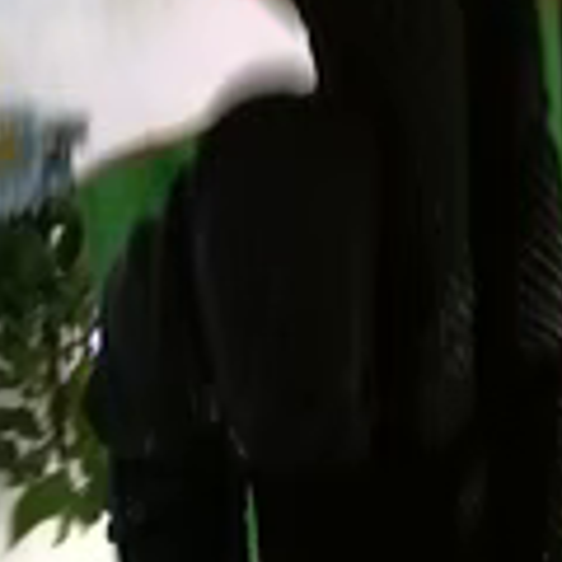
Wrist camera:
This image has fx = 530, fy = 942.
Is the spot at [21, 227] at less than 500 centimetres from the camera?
Yes
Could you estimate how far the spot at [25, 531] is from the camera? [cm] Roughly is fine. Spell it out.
Three hundred seven centimetres
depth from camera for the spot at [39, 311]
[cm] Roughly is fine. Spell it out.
Two hundred ninety-six centimetres
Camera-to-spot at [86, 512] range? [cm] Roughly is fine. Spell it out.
Three hundred twelve centimetres
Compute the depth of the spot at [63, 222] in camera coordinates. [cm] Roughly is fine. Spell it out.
Three hundred two centimetres
